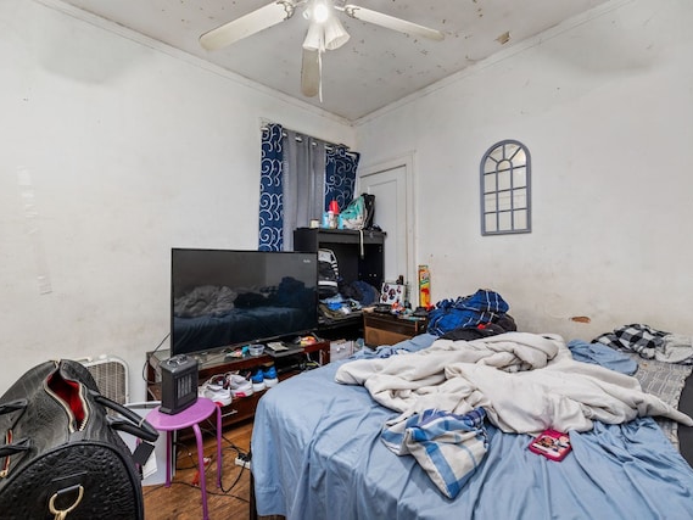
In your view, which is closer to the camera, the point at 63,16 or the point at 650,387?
the point at 650,387

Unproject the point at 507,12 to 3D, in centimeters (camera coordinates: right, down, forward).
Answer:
(96, -149, 192)

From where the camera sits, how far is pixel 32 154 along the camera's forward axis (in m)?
1.66

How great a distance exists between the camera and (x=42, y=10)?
1.69 meters

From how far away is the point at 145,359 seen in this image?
6.67 ft

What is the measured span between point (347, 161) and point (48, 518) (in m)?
3.11

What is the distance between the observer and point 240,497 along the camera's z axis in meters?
1.44

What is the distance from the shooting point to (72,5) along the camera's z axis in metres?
1.76

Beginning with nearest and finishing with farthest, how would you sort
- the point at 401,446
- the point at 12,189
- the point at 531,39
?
the point at 401,446 < the point at 12,189 < the point at 531,39

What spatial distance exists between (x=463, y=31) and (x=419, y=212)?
1301 mm

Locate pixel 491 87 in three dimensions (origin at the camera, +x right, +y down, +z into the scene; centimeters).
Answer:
(107, -128, 236)

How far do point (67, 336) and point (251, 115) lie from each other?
2.00 metres

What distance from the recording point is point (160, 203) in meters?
2.10

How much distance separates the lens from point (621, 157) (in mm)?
1839

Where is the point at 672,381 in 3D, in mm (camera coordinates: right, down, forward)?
(1291, 482, 1284)

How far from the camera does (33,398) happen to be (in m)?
0.77

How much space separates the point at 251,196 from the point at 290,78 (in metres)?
1.01

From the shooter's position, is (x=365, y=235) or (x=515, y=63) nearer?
(x=515, y=63)

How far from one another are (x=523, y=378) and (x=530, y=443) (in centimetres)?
26

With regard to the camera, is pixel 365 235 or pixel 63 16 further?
pixel 365 235

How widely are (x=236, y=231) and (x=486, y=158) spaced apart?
1992mm

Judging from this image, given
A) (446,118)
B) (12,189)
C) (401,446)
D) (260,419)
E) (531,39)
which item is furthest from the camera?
(446,118)

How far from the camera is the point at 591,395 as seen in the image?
3.33ft
